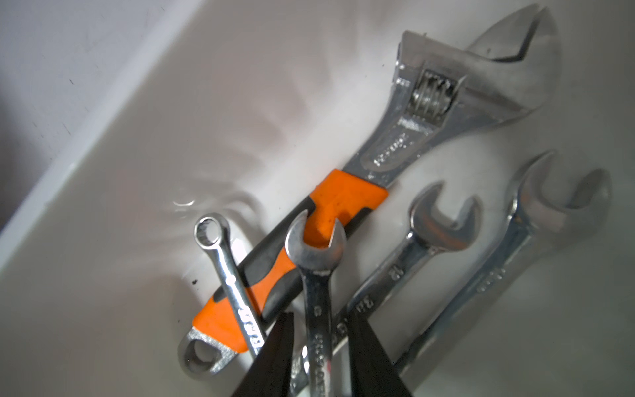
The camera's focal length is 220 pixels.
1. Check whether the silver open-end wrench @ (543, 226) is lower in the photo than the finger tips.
Nope.
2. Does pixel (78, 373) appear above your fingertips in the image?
Nope.
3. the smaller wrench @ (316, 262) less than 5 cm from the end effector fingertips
Yep.
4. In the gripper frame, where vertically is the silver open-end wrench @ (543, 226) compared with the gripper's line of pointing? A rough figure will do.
4 cm up.
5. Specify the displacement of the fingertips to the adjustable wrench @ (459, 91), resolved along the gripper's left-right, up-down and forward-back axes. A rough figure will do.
5 cm right, 8 cm up and 3 cm forward.
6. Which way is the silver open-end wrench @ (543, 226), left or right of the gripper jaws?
Right.
